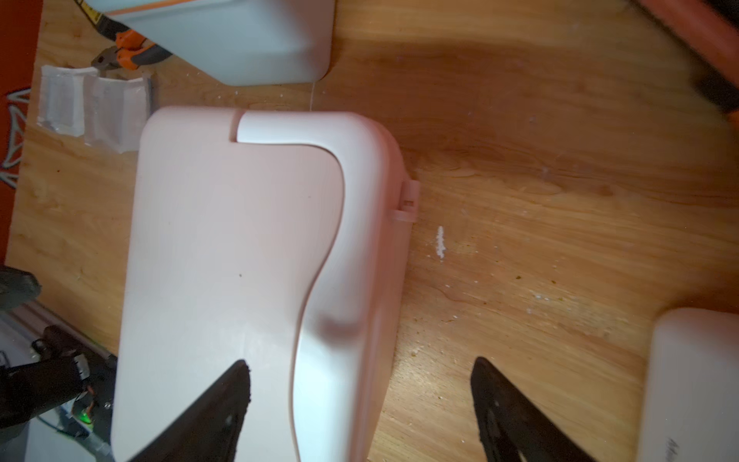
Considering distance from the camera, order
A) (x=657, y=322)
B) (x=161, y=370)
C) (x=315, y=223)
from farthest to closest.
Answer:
1. (x=657, y=322)
2. (x=161, y=370)
3. (x=315, y=223)

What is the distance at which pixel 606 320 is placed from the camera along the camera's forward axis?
0.695 feet

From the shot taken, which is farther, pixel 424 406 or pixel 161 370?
pixel 424 406

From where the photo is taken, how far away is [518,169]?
0.231m

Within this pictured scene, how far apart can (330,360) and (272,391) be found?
0.114 ft

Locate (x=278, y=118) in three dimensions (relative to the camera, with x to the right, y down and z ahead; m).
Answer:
(-0.040, -0.048, 0.123)

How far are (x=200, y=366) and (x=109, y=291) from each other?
1.309ft

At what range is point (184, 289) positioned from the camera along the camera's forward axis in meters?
0.139

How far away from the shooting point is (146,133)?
0.149 m

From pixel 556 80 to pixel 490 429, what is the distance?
25.9cm

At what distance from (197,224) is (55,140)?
552 millimetres

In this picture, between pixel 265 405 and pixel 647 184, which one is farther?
pixel 647 184

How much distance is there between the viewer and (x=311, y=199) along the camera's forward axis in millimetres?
117

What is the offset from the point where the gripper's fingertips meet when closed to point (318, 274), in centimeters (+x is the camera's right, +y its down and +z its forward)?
(-2.0, -3.1, 2.0)

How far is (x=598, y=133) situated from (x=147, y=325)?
0.349 metres

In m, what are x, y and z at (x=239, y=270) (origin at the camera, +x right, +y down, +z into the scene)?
(-0.060, 0.021, 0.128)

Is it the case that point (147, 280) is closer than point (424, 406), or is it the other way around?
point (147, 280)

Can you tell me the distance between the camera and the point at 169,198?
0.143 metres

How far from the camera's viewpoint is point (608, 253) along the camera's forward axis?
0.693 ft

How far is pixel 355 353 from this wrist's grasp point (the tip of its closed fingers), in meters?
0.018

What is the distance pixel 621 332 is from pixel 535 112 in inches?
7.22

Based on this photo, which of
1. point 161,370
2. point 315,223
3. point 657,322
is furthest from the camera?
point 657,322

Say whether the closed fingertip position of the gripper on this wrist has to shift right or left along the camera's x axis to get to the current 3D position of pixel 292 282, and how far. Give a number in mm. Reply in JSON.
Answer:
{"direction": "left", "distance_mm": 33}

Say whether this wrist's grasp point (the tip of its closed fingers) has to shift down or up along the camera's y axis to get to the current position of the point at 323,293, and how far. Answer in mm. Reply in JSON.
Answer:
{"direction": "up", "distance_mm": 23}

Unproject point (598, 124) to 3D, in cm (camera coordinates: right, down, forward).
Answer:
(19.6, -7.8, 21.4)

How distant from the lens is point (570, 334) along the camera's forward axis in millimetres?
219

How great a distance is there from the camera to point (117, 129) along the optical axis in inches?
15.32
